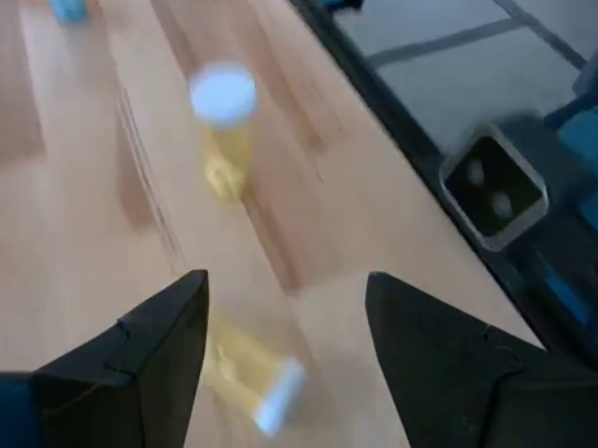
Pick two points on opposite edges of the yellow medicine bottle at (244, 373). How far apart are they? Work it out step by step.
True span ≈ 2.7 cm
Edge pixels: (227, 403), (262, 344)
Span in the image = √((262 - 227)² + (403 - 344)²) = 69 px
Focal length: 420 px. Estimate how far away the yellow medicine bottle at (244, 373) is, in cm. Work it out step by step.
Depth = focal length · true span / span in the image = 420 · 2.7 / 69 = 16.4 cm
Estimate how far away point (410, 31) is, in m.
1.598
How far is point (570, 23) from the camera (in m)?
1.670
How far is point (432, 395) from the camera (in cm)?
7.6
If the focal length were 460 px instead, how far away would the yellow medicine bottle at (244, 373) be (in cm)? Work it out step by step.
Depth = focal length · true span / span in the image = 460 · 2.7 / 69 = 18.0 cm
